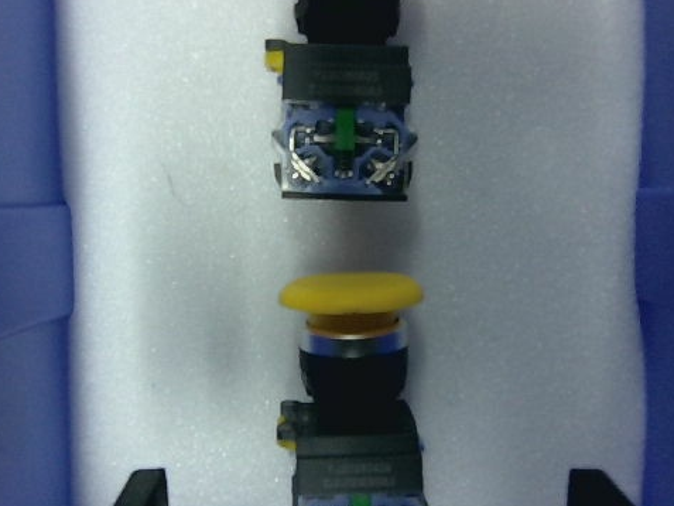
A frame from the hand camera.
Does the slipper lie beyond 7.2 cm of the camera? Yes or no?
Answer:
I can't find the slipper in this picture.
Please tell me the depth of the yellow button as seen from the camera.
Answer:
roughly 17.3 cm
